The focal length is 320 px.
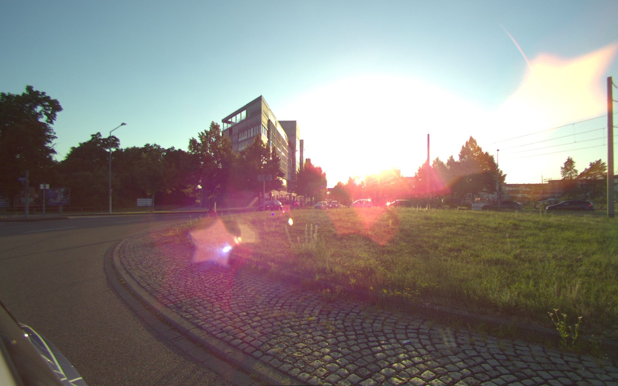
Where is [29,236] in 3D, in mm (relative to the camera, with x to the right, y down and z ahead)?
(-11388, 1814, 13327)

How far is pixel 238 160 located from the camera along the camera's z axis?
52.7 meters

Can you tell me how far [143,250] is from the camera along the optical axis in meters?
8.75

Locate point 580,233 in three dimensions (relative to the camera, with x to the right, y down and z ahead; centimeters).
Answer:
(794, 115, 923)

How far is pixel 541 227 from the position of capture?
35.9 feet

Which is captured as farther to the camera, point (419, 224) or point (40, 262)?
point (419, 224)

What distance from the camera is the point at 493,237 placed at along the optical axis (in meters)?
8.87

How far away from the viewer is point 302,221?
15474 mm

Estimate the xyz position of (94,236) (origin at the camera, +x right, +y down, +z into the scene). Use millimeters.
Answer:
(-8432, 1765, 12913)

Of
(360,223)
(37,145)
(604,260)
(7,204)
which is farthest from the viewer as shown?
(37,145)

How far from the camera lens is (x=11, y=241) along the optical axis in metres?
11.9

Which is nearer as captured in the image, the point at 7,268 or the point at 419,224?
the point at 7,268

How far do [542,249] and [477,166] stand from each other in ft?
216

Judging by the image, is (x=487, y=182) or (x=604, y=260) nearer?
(x=604, y=260)

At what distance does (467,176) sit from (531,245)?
66.2 m

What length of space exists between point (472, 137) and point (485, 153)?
4.42 m

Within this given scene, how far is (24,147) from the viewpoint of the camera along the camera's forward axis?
37.8 metres

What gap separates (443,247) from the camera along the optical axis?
7510 mm

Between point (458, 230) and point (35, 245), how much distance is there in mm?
13951

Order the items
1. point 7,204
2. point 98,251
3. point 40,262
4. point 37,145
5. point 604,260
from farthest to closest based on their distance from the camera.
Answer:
point 37,145 → point 7,204 → point 98,251 → point 40,262 → point 604,260

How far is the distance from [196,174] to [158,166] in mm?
5116

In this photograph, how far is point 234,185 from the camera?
158ft

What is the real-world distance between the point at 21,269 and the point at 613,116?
28.4 m
